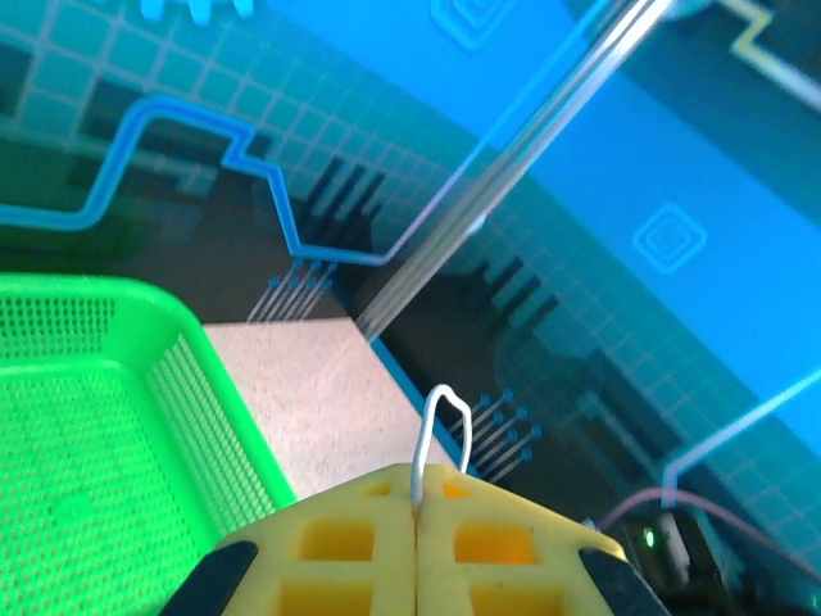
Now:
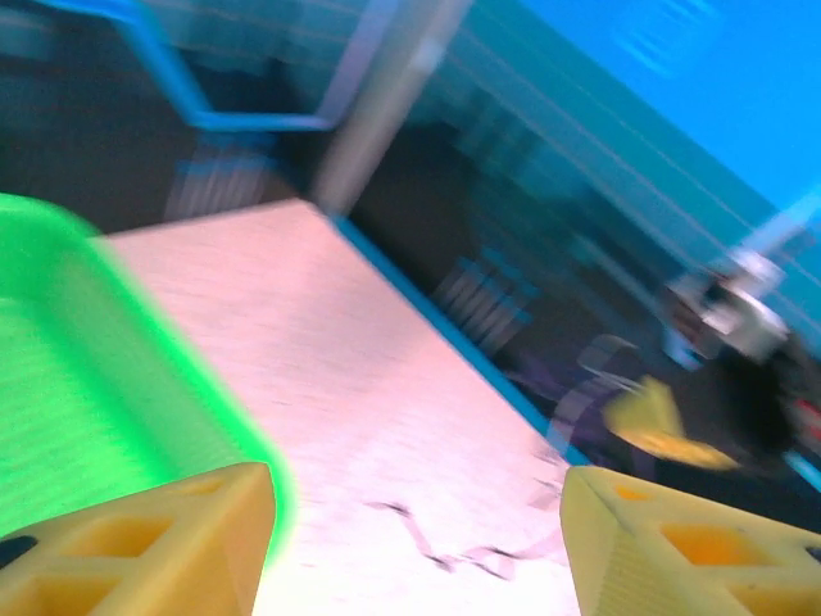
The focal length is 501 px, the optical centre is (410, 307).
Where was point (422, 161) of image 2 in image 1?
[459, 305]
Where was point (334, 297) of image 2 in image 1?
[365, 409]
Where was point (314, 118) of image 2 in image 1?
[382, 259]
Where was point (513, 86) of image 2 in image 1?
[545, 261]
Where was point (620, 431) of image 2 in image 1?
hidden
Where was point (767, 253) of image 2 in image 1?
[748, 435]
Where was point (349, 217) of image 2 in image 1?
[383, 341]
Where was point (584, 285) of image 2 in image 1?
[587, 437]
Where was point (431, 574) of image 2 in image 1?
out of view
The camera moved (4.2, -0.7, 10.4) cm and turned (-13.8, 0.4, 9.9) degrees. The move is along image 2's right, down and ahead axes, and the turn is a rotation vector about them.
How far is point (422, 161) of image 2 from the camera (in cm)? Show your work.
In image 1: (459, 305)
Lens distortion: small
Corrected for the turn = (459, 305) rotated by (13.8, -0.4, -9.9) degrees = (445, 174)
Disparity in x = 445 - 422 = 23 px
Pixels from centre = 445 - 410 = 35 px
Depth = (focal length * move right - pixels from centre * move ahead) / disparity = (501 * 4.2 - 35 * 10.4) / 23 = (2104.2 - 364) / 23 = 1740.2 / 23 = 75.7 cm
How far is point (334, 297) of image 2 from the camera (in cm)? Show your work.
In image 1: (365, 409)
Lens distortion: small
Corrected for the turn = (365, 409) rotated by (13.8, -0.4, -9.9) degrees = (370, 294)
Disparity in x = 370 - 334 = 36 px
Pixels from centre = 370 - 410 = -40 px
Depth = (focal length * move right - pixels from centre * move ahead) / disparity = (501 * 4.2 - (-40) * 10.4) / 36 = (2104.2 - (-416)) / 36 = 2520.2 / 36 = 70.0 cm
